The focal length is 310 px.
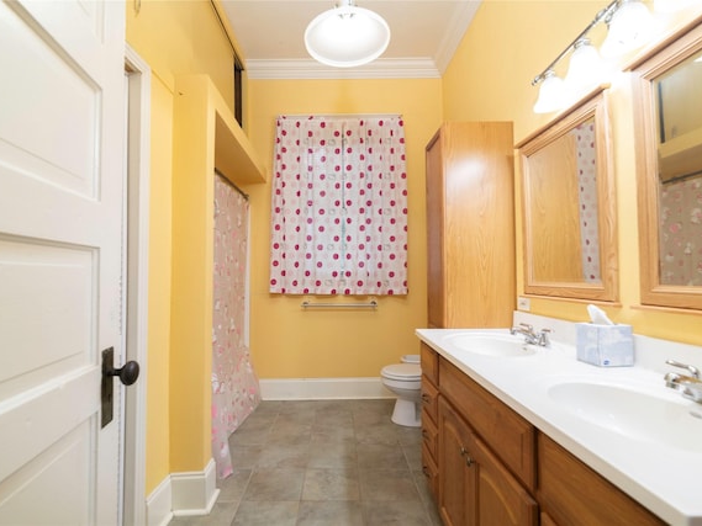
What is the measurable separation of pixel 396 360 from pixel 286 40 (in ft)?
9.28

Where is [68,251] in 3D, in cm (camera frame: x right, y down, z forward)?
(-53, -2, 55)

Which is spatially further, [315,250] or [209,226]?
[315,250]

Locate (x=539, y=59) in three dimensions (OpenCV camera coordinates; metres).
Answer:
(0.89, -0.97, 1.51)

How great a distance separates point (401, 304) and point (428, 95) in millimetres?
1897

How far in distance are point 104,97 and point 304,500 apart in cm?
177

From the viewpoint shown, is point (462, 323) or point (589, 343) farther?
point (462, 323)

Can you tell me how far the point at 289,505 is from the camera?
1464 millimetres

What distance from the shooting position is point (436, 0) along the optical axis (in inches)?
85.2

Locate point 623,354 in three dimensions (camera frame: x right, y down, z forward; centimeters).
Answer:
(86, 29, 102)

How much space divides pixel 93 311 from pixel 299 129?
243cm

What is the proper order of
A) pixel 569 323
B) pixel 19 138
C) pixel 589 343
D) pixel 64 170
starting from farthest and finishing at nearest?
pixel 569 323 → pixel 589 343 → pixel 64 170 → pixel 19 138

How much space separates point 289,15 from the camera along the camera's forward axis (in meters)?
2.24

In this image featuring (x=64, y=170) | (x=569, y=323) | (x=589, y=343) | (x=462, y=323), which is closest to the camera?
(x=64, y=170)

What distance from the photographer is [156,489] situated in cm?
131

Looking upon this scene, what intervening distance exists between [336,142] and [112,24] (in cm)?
212

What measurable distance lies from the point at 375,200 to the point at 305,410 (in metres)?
1.84

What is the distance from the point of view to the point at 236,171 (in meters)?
2.45

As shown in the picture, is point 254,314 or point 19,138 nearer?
point 19,138

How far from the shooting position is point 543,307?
1.52 m

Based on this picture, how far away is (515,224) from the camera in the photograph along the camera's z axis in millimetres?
1774

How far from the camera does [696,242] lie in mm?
886

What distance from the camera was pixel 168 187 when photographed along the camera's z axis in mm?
1414
